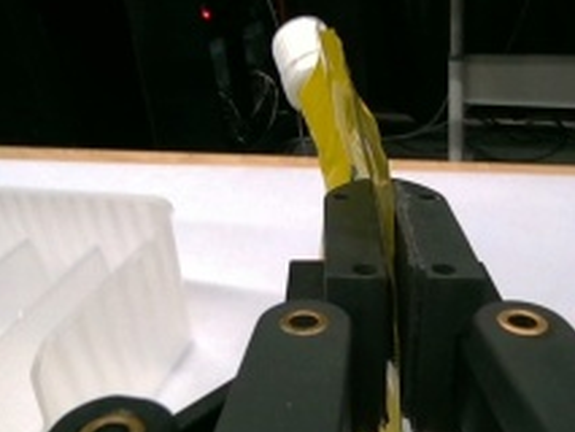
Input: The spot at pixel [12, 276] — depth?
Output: 36.4 centimetres
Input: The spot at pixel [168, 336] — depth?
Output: 33.0 centimetres
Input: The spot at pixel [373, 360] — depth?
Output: 8.1 centimetres
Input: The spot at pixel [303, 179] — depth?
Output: 52.7 centimetres
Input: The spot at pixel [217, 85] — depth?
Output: 186.2 centimetres
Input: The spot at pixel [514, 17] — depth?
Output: 172.4 centimetres
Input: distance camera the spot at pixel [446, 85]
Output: 198.0 centimetres
